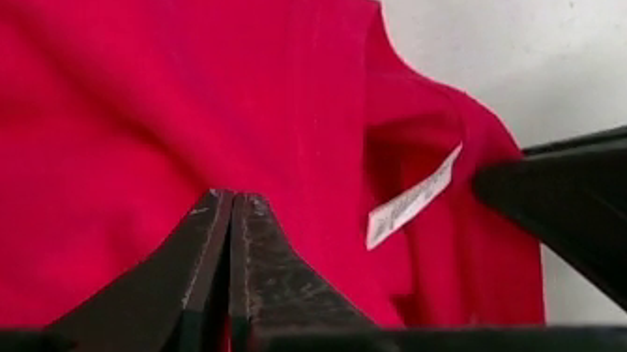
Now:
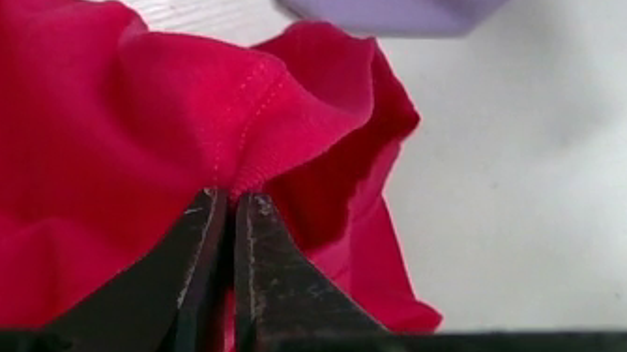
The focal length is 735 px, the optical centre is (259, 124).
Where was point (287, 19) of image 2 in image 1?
out of view
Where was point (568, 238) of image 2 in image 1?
out of view
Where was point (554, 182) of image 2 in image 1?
out of view
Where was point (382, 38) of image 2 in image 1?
out of view
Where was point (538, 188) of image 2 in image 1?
out of view
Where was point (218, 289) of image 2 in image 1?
on the gripper
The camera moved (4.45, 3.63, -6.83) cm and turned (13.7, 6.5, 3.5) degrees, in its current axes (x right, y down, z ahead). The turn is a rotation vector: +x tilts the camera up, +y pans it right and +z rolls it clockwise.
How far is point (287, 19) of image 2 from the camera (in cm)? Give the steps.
In image 1: out of view, so can't triangulate
Estimated depth: about 38.8 cm
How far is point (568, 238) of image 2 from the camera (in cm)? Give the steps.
In image 1: out of view, so can't triangulate
Estimated depth: about 44.0 cm
